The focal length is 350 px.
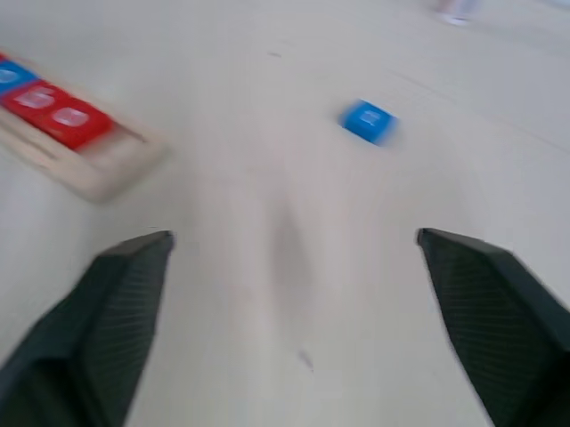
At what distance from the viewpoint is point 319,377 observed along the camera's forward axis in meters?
0.159

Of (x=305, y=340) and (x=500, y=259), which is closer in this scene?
(x=500, y=259)

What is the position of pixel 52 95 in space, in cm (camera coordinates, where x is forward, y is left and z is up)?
(21.9, 14.4, 7.4)

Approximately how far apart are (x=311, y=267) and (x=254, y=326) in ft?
0.150

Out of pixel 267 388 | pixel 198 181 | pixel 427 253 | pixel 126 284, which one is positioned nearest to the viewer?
pixel 126 284

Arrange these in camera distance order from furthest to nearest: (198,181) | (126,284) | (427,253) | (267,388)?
(198,181)
(267,388)
(427,253)
(126,284)

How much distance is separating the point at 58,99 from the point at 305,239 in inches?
6.98

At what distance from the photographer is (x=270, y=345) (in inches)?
6.50

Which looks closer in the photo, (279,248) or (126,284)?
(126,284)

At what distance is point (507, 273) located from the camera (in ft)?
0.223

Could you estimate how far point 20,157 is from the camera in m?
0.205

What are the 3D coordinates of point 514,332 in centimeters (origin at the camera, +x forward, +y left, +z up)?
(6.3, -4.3, -2.2)

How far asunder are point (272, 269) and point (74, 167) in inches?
4.94

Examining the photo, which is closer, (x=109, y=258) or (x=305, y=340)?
(x=109, y=258)

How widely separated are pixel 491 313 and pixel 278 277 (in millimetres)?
126

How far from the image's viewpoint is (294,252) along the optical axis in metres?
0.198

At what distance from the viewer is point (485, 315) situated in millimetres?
71

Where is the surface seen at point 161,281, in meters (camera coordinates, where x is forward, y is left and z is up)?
(0.094, 0.032, -0.018)

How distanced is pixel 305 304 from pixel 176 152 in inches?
5.02

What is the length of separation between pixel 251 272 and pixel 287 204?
2.04 inches

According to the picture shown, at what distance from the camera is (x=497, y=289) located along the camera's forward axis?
0.068 meters

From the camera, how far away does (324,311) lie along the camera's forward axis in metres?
0.179

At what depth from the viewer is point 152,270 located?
0.278ft
